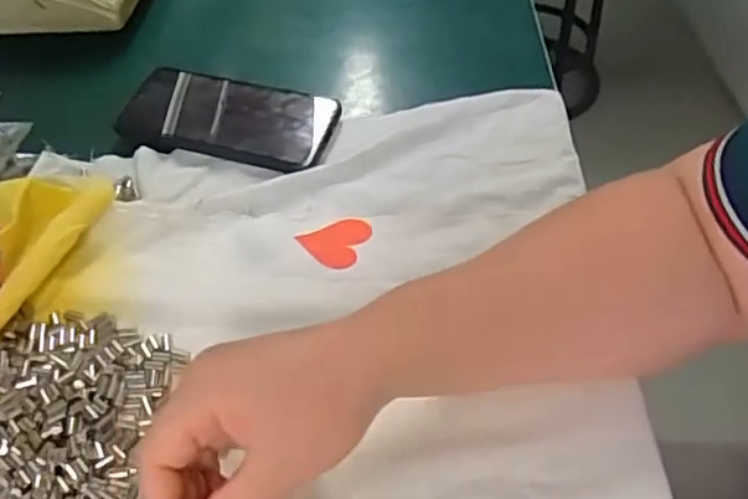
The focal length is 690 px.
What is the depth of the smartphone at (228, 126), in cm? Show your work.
Edges: (126, 105), (331, 136)
Physical size across the line of sight ≈ 15.8 cm
Size in the image = √((331 − 126)² + (136 − 105)²) = 207 px
Distance = focal length × physical size / size in the image = 690 × 15.8 / 207 = 52.7 cm
